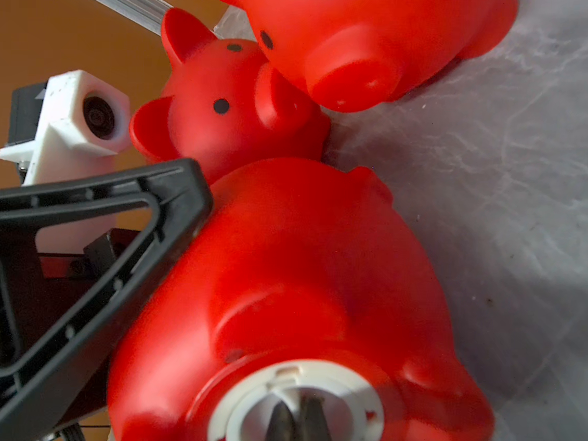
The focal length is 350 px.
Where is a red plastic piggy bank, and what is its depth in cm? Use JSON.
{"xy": [229, 115], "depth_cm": 16.9}
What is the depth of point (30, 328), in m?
0.097
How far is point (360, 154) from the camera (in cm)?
20.1
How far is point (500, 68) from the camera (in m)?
0.140
